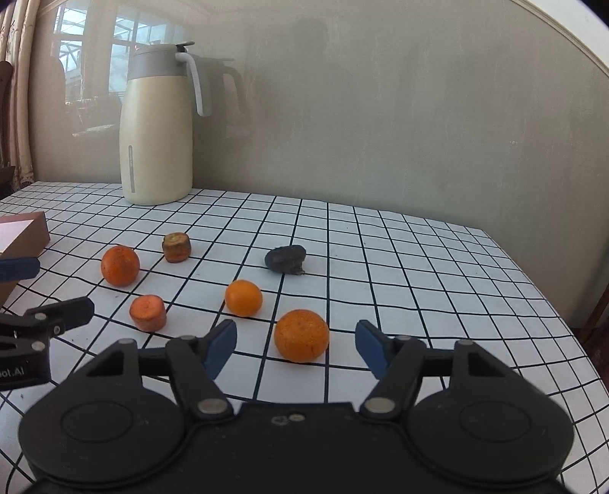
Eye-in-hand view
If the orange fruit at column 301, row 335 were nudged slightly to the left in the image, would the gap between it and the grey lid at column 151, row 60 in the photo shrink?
yes
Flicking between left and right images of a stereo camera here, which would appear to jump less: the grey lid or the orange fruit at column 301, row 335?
the grey lid
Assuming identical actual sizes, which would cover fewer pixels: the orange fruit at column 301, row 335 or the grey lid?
the grey lid
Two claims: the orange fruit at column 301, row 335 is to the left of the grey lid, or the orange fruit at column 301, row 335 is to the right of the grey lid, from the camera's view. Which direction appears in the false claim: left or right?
left
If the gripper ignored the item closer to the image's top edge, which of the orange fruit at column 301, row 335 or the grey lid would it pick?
the orange fruit
